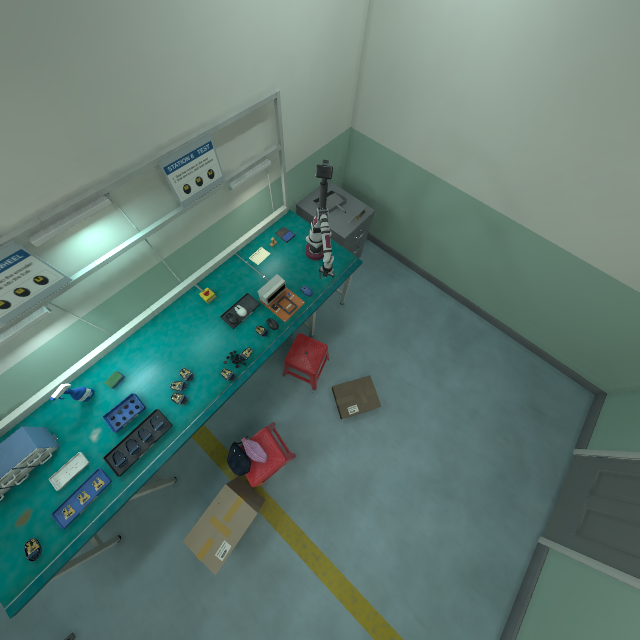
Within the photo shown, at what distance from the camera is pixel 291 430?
2.363 metres

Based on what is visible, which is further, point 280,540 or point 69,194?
point 280,540

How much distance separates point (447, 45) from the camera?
1.600 meters

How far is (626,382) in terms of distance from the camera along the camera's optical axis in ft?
7.660

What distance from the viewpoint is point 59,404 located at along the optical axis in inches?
63.81

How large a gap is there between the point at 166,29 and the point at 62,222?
892mm

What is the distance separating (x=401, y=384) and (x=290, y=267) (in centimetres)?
155.9

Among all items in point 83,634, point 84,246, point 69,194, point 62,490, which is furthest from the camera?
point 83,634

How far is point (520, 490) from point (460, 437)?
609 mm

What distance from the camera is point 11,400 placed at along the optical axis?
5.015 ft

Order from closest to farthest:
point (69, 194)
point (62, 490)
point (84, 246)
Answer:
point (69, 194), point (84, 246), point (62, 490)

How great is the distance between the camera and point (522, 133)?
64.96 inches

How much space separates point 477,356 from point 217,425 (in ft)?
8.729

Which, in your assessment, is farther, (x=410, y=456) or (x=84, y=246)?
(x=410, y=456)

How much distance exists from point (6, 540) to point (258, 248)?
7.269 feet

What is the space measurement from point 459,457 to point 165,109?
3.170m

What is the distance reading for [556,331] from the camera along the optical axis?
2.445 m

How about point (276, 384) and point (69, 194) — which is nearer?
point (69, 194)

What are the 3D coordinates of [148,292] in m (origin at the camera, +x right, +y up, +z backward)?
(-1.184, 0.190, -1.804)

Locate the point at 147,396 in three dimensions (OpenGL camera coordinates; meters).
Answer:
(-1.099, -0.487, -1.665)

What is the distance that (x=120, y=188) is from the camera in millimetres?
1276

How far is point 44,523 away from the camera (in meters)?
1.387

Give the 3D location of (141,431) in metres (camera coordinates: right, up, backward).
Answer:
(-1.078, -0.674, -1.579)
